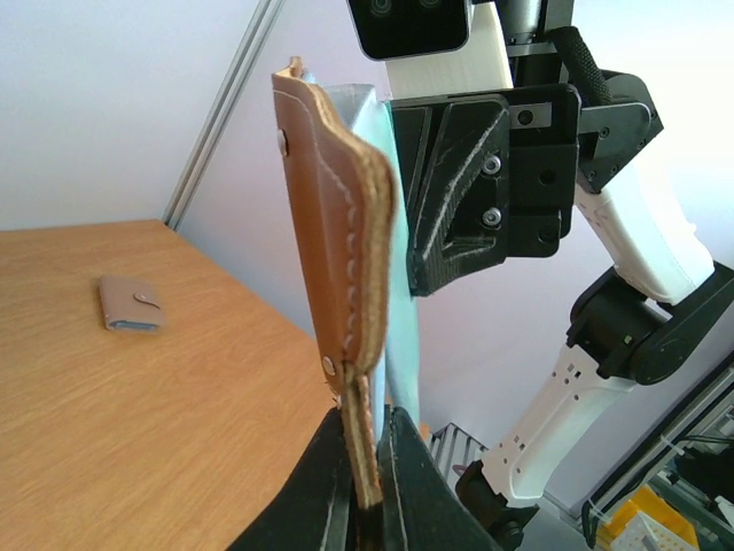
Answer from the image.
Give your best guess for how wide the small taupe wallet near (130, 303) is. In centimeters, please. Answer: 8.0 cm
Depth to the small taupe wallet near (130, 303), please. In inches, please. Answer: 25.5 in
